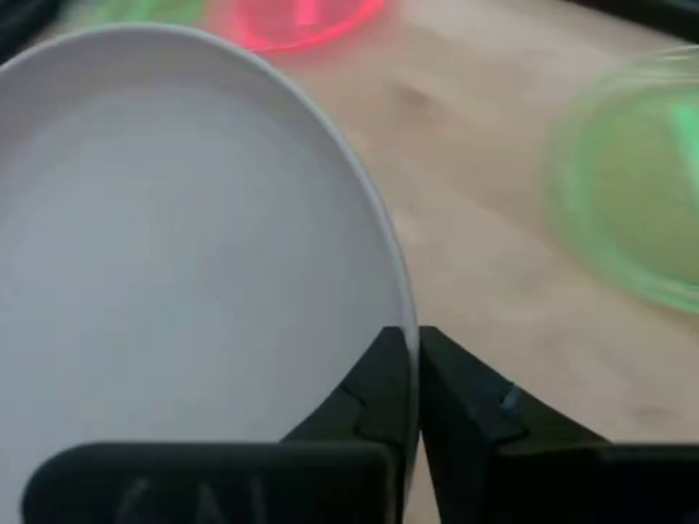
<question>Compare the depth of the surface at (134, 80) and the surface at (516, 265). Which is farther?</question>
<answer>The surface at (516, 265).</answer>
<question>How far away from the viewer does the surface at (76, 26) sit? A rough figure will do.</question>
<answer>Approximately 17 in.</answer>
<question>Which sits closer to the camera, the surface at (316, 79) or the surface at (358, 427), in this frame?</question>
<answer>The surface at (358, 427).</answer>
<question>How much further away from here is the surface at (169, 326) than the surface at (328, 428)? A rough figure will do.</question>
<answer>Approximately 3 in.</answer>
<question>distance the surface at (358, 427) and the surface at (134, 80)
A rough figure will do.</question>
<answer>Approximately 5 in.</answer>
